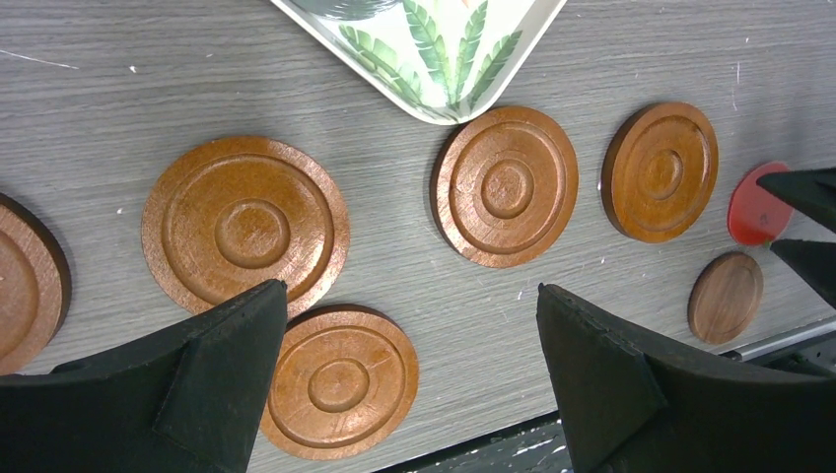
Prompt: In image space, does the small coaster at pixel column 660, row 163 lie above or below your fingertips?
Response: above

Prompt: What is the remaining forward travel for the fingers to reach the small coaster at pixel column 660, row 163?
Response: 7 in

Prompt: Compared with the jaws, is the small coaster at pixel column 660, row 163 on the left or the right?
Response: right

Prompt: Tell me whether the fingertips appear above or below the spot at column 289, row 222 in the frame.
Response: below

